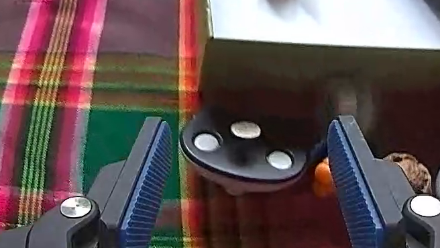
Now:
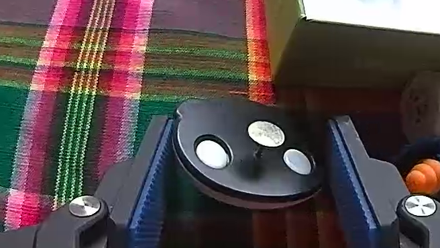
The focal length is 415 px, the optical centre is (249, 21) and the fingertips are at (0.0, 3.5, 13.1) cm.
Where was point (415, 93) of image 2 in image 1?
[323, 96]
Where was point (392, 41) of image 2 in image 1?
[305, 53]
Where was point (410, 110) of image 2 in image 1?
[321, 111]
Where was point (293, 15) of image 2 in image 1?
[205, 36]
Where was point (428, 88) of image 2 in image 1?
[331, 92]
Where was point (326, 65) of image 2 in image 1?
[242, 76]
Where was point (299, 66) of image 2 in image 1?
[215, 77]
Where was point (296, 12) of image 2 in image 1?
[207, 33]
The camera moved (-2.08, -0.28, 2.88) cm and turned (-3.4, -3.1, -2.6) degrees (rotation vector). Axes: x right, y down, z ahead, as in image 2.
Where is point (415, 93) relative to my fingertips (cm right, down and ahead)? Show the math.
Match in image 1: (323, 96)
Lens distortion: too large to triangulate
Depth ~ 13.6 cm
Right of the camera ~ 5.9 cm
Down from the camera ~ 2.5 cm
From the fingertips = (right, down, depth) - fingertips = (5.9, 2.5, 13.6) - (0.0, 3.5, 13.1) = (5.9, -1.0, 0.5) cm
Is that point where the fingertips would close? no
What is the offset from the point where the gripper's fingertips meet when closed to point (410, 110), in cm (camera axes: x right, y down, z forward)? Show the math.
Match in image 1: (321, 111)
Lens distortion: too large to triangulate
Depth ~ 13.9 cm
Right of the camera ~ 5.8 cm
Down from the camera ~ 3.2 cm
From the fingertips = (right, down, depth) - fingertips = (5.8, 3.2, 13.9) - (0.0, 3.5, 13.1) = (5.8, -0.3, 0.8) cm
Is that point where the fingertips would close? no
